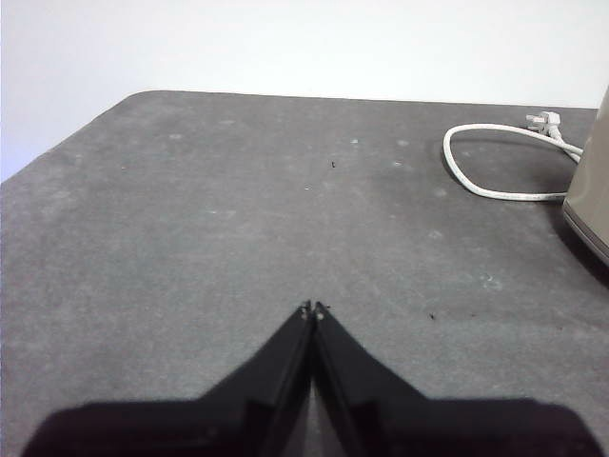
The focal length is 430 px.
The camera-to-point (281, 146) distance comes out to 567 millimeters.
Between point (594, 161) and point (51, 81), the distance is 799 millimeters.
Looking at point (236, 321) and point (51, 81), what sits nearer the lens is point (236, 321).
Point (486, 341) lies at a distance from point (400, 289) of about 70 millimeters.
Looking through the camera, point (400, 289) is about 331 millimeters away.
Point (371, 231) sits 399 millimeters from the camera.
